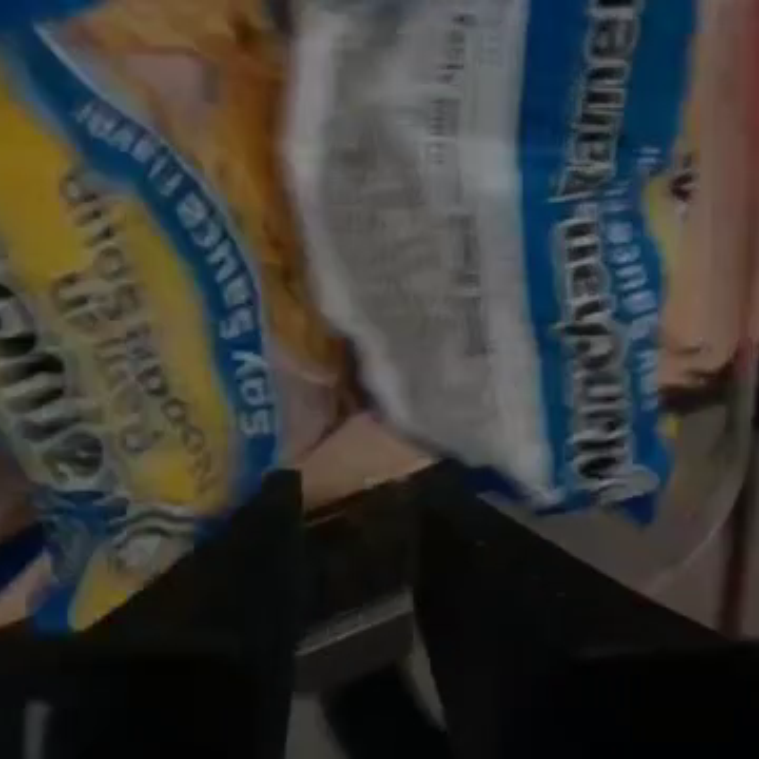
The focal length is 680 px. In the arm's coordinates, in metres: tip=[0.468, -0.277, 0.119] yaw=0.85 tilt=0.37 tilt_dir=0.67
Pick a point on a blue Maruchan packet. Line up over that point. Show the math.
Blue Maruchan packet: at (532, 298)
Where the gripper would land: (257, 377)
Error right in the image ~ 0.045 m
Error up in the image ~ 0.024 m
Image right, in the arm's axes = (cos(yaw), sin(yaw)) = (cos(0.85), sin(0.85)) = (0.660, 0.751)
Image up, in the arm's axes = (-sin(yaw), cos(yaw)) = (-0.751, 0.660)
Move = error right * image right + error up * image up = 0.045 * (0.660, 0.751) + 0.024 * (-0.751, 0.660) = (0.012, 0.050) m
New position = tip + move = (0.468, -0.277) + (0.012, 0.050) = (0.480, -0.227) m
Distance to move = sqrt(0.012**2 + 0.050**2) = 0.051 m
Lined up before the move (within 0.02 m)? 0.051 >= 0.02, so no
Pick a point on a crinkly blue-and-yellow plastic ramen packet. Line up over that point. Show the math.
Crinkly blue-and-yellow plastic ramen packet: at (34, 133)
Where the gripper would land: (257, 377)
Error right in the image ~ -0.041 m
Error up in the image ~ 0.054 m
Image right, in the arm's axes = (cos(yaw), sin(yaw)) = (cos(0.85), sin(0.85)) = (0.660, 0.751)
Image up, in the arm's axes = (-sin(yaw), cos(yaw)) = (-0.751, 0.660)
Move = error right * image right + error up * image up = -0.041 * (0.660, 0.751) + 0.054 * (-0.751, 0.660) = (-0.068, 0.005) m
New position = tip + move = (0.468, -0.277) + (-0.068, 0.005) = (0.400, -0.272) m
Distance to move = sqrt((-0.068)**2 + 0.005**2) = 0.068 m
Lined up before the move (within 0.02 m)? 0.068 >= 0.02, so no
